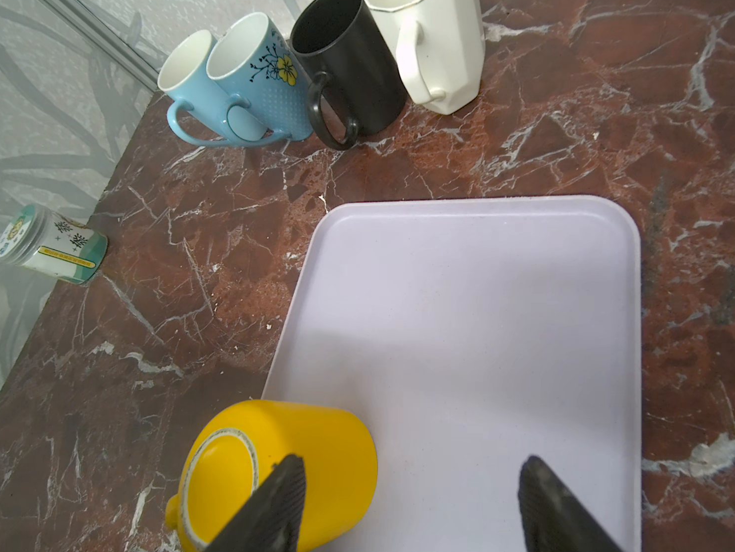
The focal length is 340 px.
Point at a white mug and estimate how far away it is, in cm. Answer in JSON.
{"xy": [427, 15], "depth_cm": 24.1}
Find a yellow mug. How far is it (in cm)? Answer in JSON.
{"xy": [261, 430], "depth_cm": 17.6}
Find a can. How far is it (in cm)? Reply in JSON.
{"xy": [46, 243], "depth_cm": 45.4}
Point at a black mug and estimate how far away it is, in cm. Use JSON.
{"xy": [337, 44], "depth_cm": 28.6}
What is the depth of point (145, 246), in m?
0.475
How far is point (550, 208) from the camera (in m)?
0.253
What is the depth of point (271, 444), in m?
0.172
